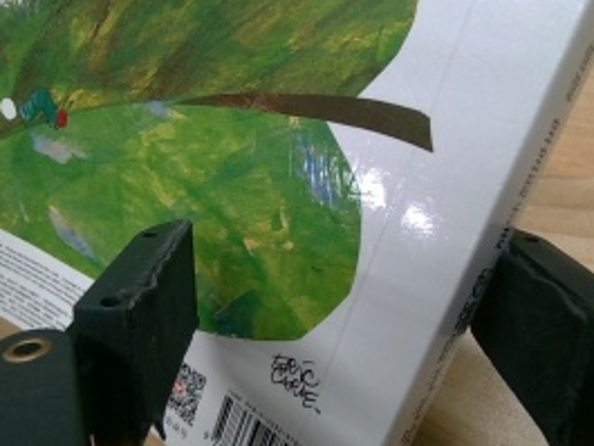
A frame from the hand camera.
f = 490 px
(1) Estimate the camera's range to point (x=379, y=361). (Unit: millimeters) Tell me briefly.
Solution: The depth is 80 mm.
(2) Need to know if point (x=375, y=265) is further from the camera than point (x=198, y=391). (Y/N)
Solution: N
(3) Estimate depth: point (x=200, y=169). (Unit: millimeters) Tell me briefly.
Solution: The camera is 96 mm from point (x=200, y=169).
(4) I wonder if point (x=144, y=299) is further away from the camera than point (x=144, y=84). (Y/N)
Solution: N
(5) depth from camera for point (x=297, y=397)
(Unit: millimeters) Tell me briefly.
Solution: The camera is 88 mm from point (x=297, y=397).
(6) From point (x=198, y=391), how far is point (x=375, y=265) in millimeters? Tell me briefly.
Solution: approx 49 mm
